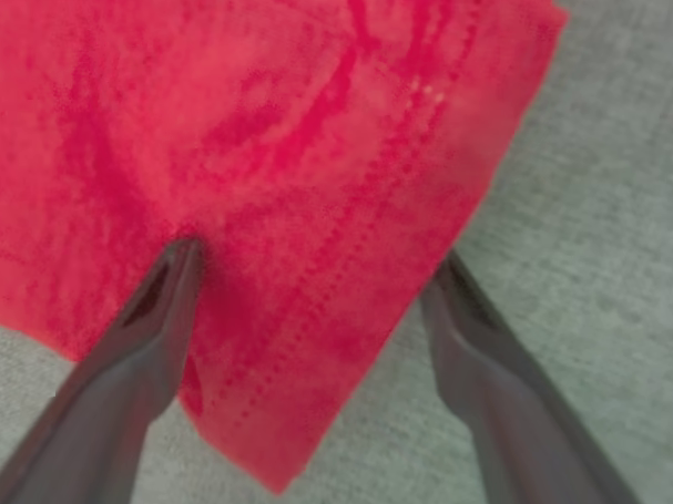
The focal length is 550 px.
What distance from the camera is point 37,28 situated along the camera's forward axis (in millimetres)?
93

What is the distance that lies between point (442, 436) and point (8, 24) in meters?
0.113

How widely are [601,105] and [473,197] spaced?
2.6 centimetres

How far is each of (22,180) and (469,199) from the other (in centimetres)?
8.3

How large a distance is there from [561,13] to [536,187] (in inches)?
1.11

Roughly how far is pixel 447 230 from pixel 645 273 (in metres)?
0.035

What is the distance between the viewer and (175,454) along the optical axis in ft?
0.375

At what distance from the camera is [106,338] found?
0.257 feet

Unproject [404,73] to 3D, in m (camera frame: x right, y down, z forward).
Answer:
(0.011, -0.029, 0.088)

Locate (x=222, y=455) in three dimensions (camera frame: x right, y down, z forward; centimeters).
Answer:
(-2.4, 4.2, 11.3)

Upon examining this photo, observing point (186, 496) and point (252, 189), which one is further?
point (186, 496)

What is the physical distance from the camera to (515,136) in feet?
0.304

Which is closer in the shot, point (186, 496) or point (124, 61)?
point (124, 61)

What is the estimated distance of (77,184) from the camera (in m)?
0.099

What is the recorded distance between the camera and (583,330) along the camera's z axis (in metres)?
0.101

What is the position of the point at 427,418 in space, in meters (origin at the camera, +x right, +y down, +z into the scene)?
(0.017, 0.032, 0.107)

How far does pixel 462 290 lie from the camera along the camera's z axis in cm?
9.2

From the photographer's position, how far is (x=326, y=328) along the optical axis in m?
0.102

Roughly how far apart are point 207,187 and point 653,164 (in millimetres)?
77

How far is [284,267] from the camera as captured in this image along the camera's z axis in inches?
3.91
